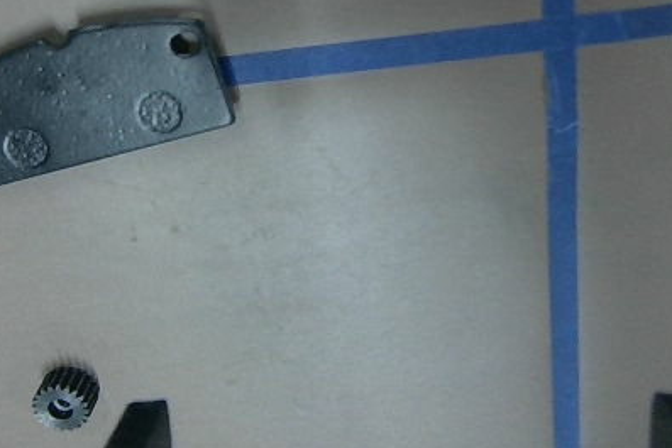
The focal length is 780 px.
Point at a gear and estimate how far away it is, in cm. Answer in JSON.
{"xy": [63, 401], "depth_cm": 29.2}
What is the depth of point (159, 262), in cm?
27.6
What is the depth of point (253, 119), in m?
0.255
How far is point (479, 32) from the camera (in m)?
0.243
